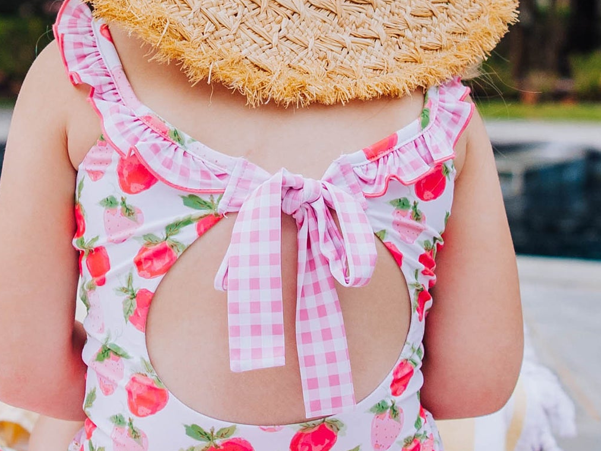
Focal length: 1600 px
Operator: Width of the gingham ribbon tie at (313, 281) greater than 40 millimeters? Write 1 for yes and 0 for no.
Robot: 1
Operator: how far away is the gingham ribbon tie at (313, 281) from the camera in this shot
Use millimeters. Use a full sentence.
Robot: In camera coordinates, the gingham ribbon tie at (313, 281) has a depth of 911 millimeters.
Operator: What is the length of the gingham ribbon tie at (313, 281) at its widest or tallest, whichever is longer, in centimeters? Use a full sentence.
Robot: The overall length of the gingham ribbon tie at (313, 281) works out to 13 centimeters.
